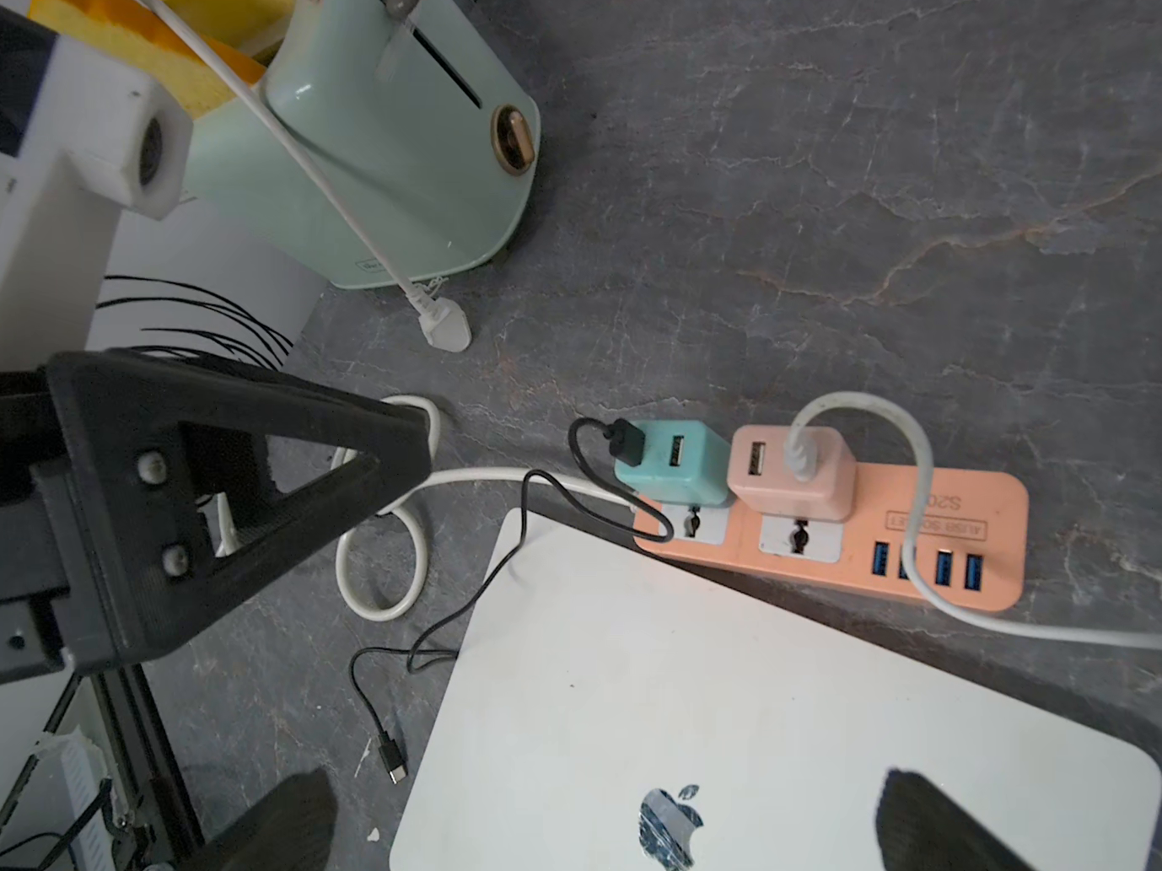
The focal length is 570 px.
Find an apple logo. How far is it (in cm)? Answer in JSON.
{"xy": [671, 819], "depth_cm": 25.7}
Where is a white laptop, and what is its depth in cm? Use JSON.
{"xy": [671, 738], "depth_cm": 26.6}
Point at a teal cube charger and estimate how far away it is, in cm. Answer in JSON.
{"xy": [683, 467], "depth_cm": 22.6}
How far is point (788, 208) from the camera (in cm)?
31.7
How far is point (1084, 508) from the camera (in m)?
0.221
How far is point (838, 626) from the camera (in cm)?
25.4
